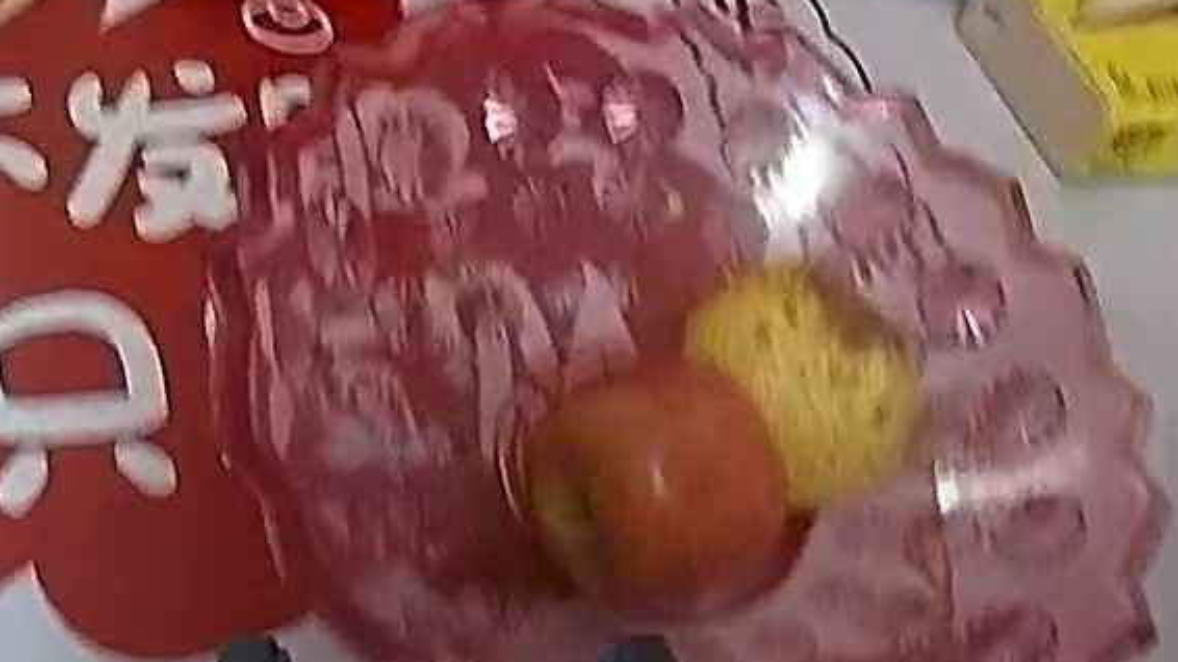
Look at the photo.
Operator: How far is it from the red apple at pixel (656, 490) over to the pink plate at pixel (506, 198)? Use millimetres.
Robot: 125 mm.
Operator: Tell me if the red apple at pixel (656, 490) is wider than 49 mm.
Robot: Yes.
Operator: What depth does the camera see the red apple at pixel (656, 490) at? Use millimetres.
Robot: 311 mm.
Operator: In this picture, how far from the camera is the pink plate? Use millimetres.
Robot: 400 mm.
